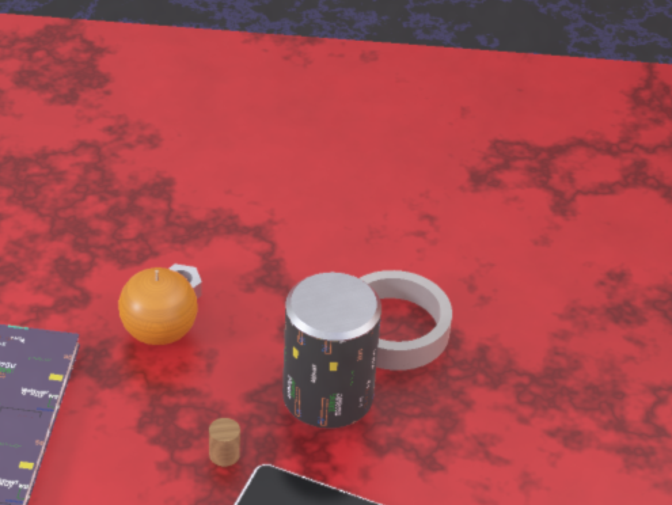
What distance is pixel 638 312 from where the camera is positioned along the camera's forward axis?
1.416 m

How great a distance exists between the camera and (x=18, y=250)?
4.717ft

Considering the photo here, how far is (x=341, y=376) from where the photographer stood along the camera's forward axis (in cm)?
125.6

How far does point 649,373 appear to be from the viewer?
1363mm

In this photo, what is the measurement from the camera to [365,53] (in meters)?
1.676

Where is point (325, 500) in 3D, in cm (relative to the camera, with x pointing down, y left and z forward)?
(18.9, 0.8, 123.9)

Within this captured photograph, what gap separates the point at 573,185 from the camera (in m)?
1.537

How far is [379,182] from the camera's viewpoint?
60.14 inches

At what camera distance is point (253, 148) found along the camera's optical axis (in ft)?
5.105

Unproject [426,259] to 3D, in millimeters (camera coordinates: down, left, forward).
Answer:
(7, -81, 1453)

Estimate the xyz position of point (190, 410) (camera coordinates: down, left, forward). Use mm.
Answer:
(128, 117, 1309)

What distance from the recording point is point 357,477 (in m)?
1.267

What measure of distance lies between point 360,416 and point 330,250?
8.07 inches
